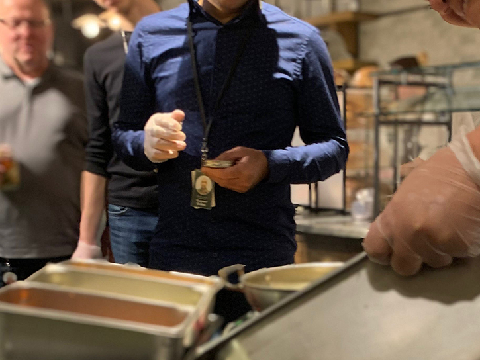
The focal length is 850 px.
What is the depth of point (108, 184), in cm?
205.8
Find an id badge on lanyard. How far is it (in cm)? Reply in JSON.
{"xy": [198, 177], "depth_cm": 198.6}
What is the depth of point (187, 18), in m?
1.969
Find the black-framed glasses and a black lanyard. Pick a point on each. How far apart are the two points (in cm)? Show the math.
Black-framed glasses: pixel (23, 22), depth ≈ 202.7 cm
Black lanyard: pixel (198, 81), depth ≈ 195.2 cm
Gap in the image plane ≈ 45.5 cm
Depth gap = 202.7 - 195.2 = 7.5 cm
Total distance = sqrt(gap in the image plane^2 + depth gap^2) = sqrt(45.5^2 + 7.5^2) = 46.1 cm
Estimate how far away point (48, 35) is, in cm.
204.3
